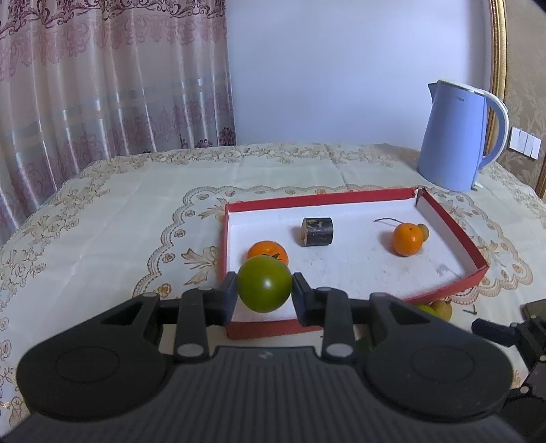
Distance of the spot at (189, 113) from the lens? Use centimetres. Number only.

109.2

Distance of the spot at (218, 82) from the lens? Use centimetres. Number only.

117.1

Distance of the spot at (242, 75) from the lens? Use centimetres. Number only.

113.7

Distance of the spot at (422, 273) from the lens? Use centimetres. Number only.

26.3

Distance of the spot at (202, 65) from the lens? Use centimetres. Number only.

104.2

